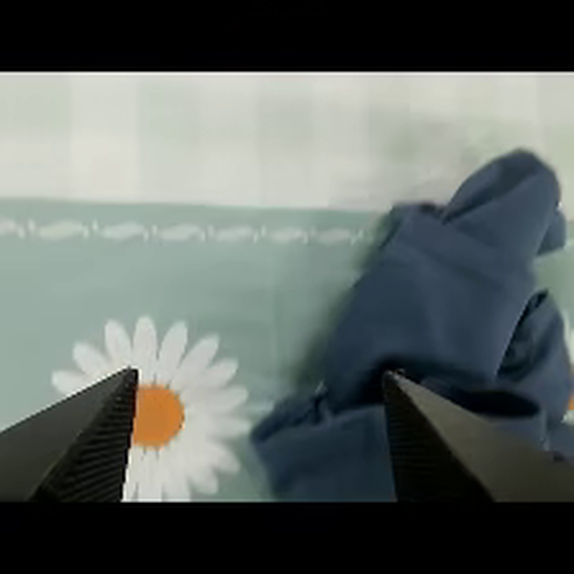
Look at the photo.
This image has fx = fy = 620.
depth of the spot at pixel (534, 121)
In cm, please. 47.8 centimeters from the camera.
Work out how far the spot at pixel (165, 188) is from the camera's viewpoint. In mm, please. Depth: 372 millimeters.
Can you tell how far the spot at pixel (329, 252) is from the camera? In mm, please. The depth is 404 millimeters.
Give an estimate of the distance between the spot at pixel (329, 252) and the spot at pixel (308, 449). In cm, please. Best guess: 13.2 centimeters.
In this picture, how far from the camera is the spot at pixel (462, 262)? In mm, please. Roughly 358 millimeters from the viewpoint.
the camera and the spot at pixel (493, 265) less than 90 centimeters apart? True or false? true
